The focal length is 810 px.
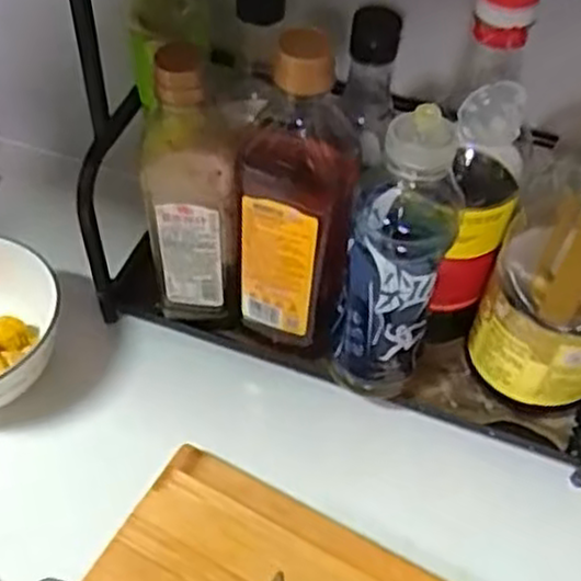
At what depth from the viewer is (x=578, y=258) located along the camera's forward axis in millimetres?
499

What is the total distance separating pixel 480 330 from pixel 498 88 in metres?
0.18

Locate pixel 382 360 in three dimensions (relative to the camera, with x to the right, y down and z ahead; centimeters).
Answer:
(6.4, 5.0, 57.6)

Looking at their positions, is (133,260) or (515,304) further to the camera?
(133,260)

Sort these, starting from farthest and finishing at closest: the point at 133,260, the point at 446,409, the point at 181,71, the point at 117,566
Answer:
the point at 133,260
the point at 446,409
the point at 117,566
the point at 181,71

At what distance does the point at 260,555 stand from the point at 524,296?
24.6 centimetres

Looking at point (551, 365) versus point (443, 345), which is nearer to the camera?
point (551, 365)

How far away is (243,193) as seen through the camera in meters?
0.54

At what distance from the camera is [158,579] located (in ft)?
1.70

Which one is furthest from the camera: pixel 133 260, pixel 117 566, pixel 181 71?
pixel 133 260

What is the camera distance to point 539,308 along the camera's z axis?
535 mm

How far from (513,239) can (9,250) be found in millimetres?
376

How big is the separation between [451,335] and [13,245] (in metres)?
0.35

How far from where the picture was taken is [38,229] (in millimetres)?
734

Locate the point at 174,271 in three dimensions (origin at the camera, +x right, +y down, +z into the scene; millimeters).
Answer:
(-86, -14, 603)

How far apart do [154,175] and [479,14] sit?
0.22 metres

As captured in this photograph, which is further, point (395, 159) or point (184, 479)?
point (184, 479)

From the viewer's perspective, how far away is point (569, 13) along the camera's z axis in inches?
21.89

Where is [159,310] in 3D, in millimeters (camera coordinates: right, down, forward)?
(-106, 17, 654)

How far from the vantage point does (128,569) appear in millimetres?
521

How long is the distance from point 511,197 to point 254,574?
0.988ft

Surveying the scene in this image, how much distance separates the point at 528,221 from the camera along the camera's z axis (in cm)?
55.7

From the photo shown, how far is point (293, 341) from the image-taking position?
631 mm
